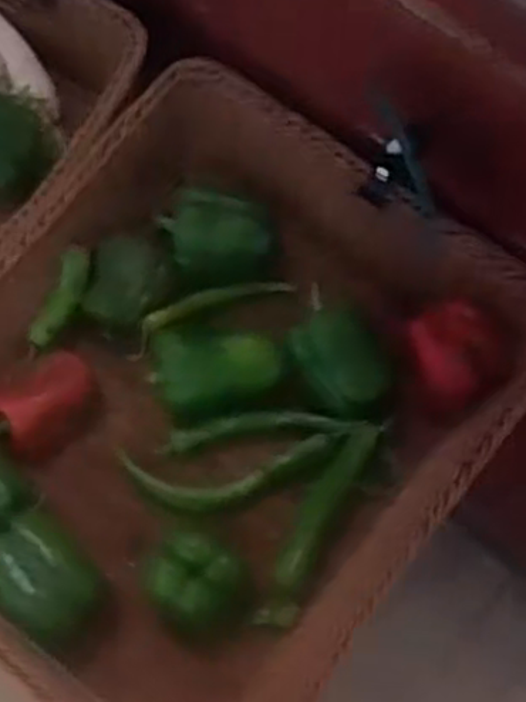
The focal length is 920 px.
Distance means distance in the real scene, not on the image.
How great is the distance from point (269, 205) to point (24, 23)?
11.13 inches

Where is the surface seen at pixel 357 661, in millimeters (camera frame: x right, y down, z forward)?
(143, 468, 1364)

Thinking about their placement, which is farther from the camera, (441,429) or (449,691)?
(449,691)

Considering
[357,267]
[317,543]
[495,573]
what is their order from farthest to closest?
[495,573]
[357,267]
[317,543]

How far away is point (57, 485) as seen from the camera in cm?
74.6

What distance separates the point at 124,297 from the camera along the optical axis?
75.3 centimetres

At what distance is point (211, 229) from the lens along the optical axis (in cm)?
75.2

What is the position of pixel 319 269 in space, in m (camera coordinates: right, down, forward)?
(0.048, -0.069, 0.811)

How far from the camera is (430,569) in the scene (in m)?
1.366

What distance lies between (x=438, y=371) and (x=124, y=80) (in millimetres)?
339

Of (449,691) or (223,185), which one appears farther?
(449,691)

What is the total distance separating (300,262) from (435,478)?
0.767ft

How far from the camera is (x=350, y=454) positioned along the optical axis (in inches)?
28.42

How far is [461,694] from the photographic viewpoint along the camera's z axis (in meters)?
1.344

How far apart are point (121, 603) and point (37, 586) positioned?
0.307ft

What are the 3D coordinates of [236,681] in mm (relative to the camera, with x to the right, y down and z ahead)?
(-20, 256, 694)

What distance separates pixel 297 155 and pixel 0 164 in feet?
0.805

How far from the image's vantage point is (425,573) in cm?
137.0

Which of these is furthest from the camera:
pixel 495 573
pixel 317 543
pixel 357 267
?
pixel 495 573

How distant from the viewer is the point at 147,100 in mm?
756

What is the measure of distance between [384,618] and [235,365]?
2.552 feet

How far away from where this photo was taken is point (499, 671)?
4.381ft

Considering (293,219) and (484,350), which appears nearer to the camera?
(484,350)
